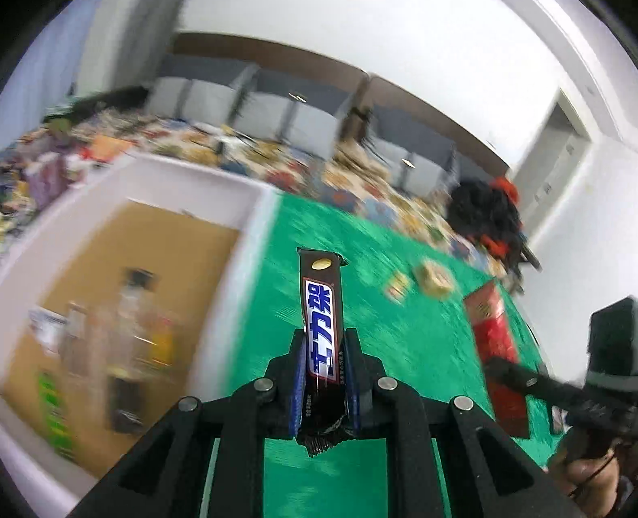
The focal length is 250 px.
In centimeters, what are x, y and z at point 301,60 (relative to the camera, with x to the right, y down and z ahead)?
(-10.7, -113.0, 108.0)

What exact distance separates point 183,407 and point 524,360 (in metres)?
0.793

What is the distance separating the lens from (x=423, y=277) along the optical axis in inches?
20.59

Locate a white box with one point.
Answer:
[256, 205]

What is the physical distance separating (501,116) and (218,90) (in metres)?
1.846

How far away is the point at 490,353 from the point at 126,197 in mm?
590

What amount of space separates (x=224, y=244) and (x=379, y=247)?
363 millimetres

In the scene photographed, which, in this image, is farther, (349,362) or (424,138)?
(424,138)

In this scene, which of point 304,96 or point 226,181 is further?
point 304,96

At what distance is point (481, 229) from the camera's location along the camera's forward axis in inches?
46.85

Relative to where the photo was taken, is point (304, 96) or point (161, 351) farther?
point (304, 96)

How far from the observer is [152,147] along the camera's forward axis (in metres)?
0.738

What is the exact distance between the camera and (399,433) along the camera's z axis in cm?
5.9

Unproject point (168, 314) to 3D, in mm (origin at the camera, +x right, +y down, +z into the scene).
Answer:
(-190, 67, 266)

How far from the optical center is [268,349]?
30.1 centimetres

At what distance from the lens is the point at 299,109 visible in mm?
1091

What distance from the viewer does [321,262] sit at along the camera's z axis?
12.9cm

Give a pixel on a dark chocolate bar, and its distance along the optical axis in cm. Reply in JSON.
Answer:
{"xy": [322, 318], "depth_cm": 11.9}

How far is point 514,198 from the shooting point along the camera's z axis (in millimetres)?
1267
